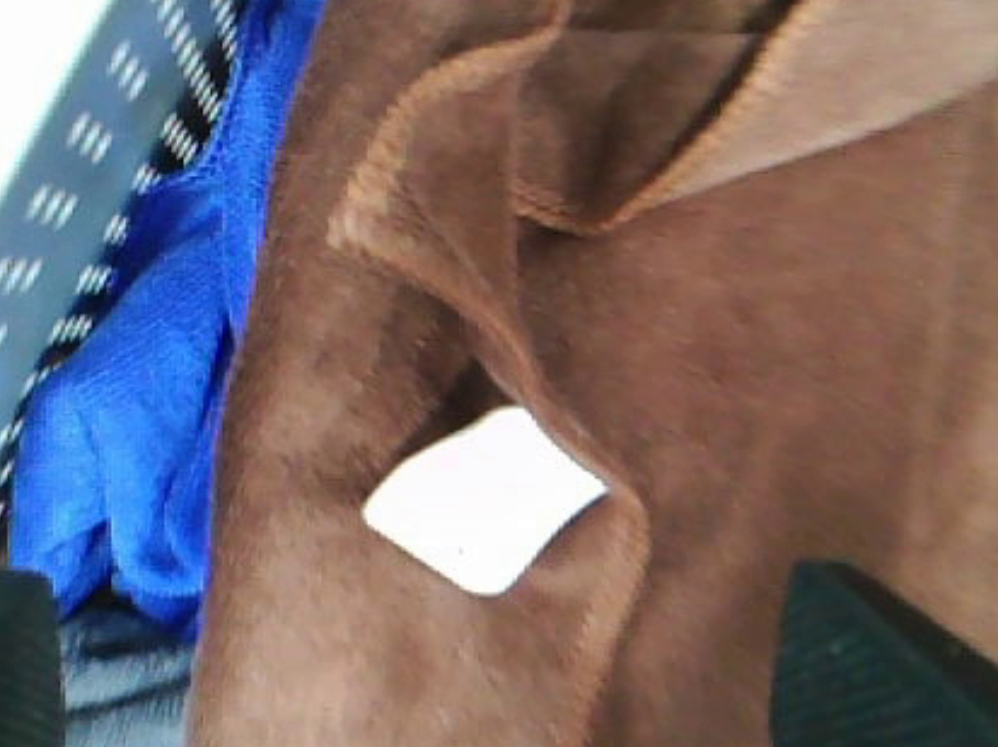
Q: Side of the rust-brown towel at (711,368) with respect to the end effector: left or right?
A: right
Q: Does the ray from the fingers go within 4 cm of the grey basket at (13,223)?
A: No
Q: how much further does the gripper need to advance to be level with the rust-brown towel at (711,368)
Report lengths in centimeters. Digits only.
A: 9.3
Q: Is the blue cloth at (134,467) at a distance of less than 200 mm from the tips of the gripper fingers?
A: Yes
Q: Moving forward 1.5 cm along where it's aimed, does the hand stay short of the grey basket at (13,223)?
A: Yes
